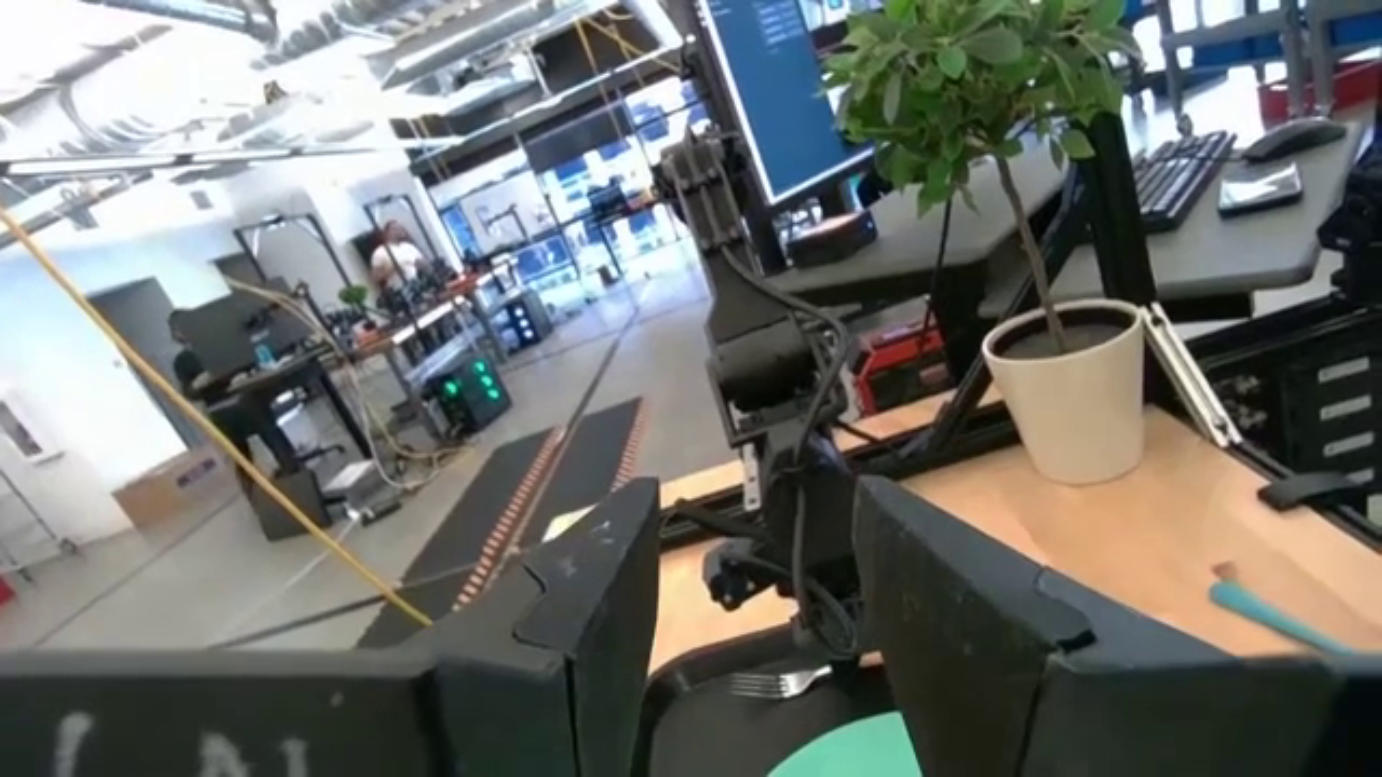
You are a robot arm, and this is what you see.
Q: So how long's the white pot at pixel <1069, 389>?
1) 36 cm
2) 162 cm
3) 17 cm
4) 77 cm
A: 3
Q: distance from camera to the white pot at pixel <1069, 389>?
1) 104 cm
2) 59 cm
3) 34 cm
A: 2
